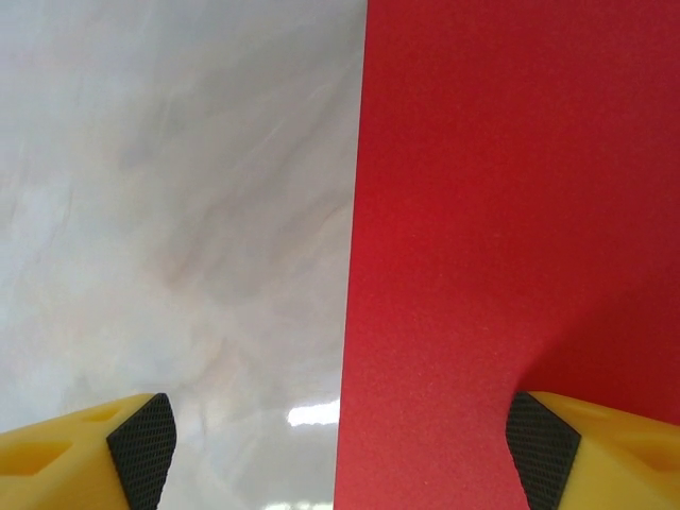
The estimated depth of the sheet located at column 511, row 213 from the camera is 0.078 meters.
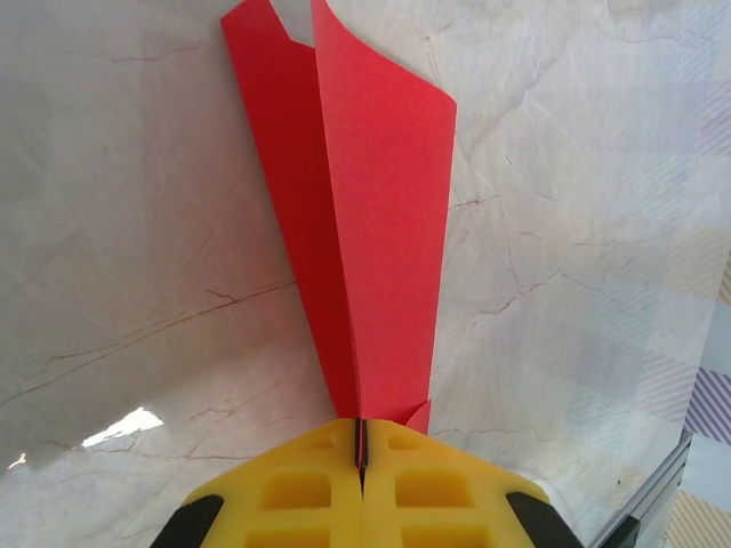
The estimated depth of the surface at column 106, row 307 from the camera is 0.089 meters.
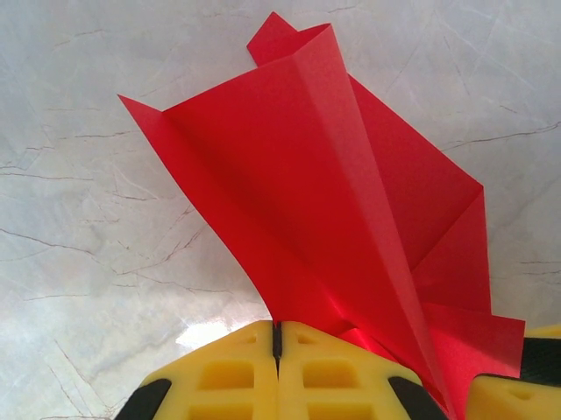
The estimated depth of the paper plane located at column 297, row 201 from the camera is 0.108 meters.
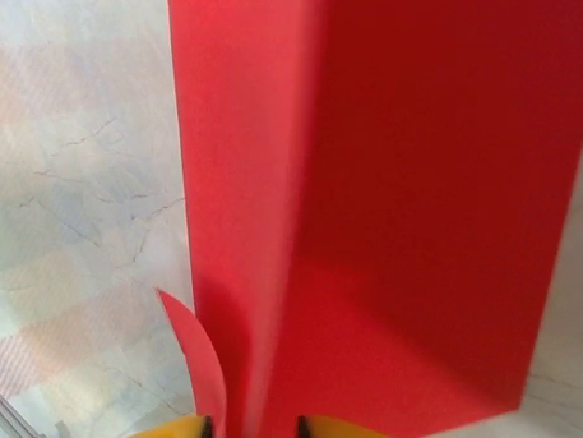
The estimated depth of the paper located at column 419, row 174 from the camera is 0.090 meters.
